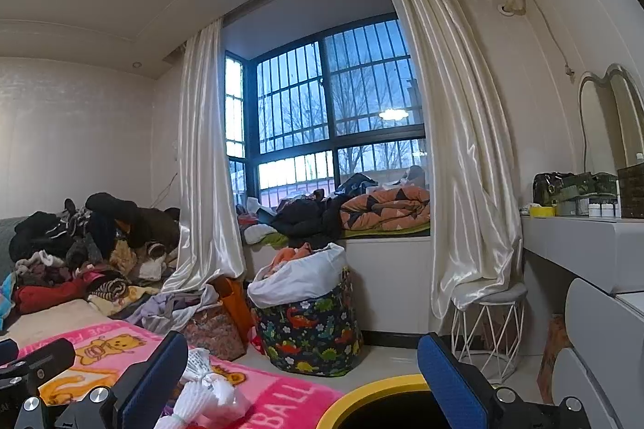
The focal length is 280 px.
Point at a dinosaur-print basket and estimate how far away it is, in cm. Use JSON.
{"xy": [314, 335], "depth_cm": 126.1}
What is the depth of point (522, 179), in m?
1.062
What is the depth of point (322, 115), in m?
2.359
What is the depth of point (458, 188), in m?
1.124
